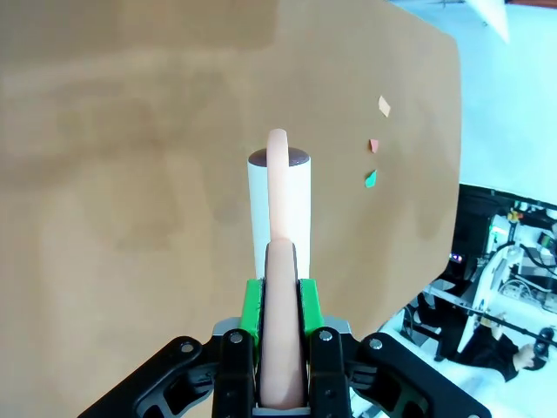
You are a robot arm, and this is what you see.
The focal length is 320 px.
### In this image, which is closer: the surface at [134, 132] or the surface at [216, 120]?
surface at [134, 132]

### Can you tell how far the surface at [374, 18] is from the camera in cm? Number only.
39.0

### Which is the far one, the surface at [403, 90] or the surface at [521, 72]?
surface at [521, 72]

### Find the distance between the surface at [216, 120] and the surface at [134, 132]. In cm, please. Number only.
7.8

